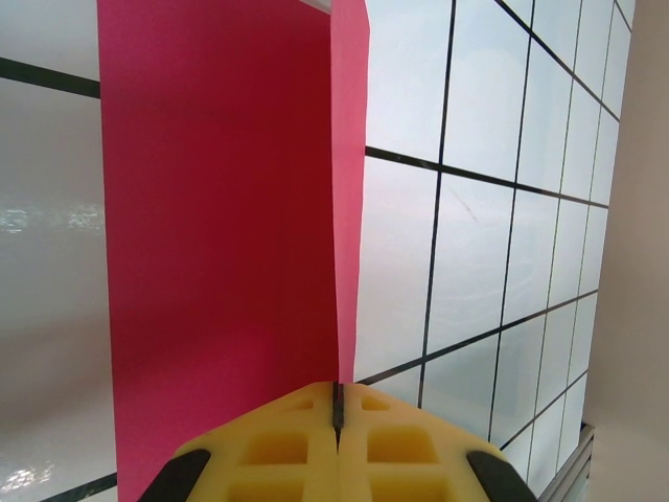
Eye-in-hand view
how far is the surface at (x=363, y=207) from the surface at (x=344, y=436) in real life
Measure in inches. Around 4.5 inches.
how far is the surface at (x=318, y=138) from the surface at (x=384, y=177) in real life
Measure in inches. Around 1.7 inches.
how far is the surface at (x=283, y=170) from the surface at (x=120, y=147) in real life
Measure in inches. Around 2.0 inches.
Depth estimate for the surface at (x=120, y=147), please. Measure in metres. Roughly 0.102 metres.
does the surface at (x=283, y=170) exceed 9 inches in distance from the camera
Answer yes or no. no
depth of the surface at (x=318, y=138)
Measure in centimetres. Estimated at 14.6 centimetres.
